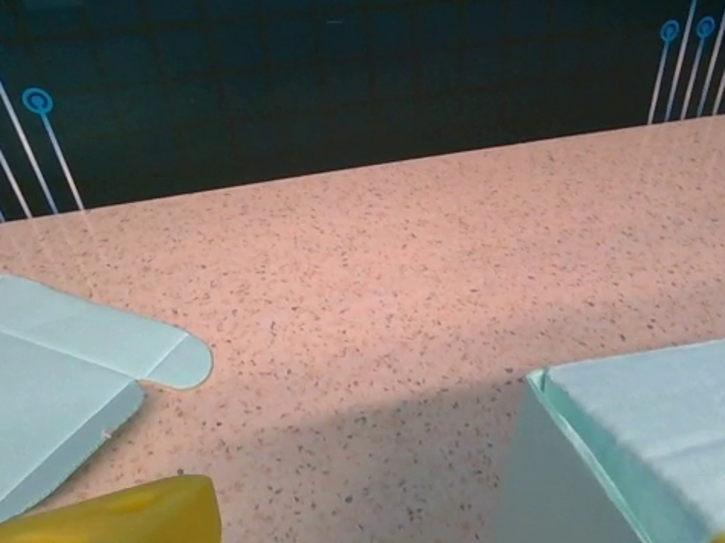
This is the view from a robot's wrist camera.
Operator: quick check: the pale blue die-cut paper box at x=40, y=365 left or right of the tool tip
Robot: To grasp the pale blue die-cut paper box at x=40, y=365, the jaws have to slide left.
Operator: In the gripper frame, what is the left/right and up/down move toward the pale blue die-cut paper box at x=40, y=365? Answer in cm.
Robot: The in-plane displacement from the gripper axis to the pale blue die-cut paper box at x=40, y=365 amounts to 21.4cm left and 11.0cm down.
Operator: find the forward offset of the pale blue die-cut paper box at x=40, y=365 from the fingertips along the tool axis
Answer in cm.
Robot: Along where the gripper points, the separation between its tips and the pale blue die-cut paper box at x=40, y=365 is 19.8cm.
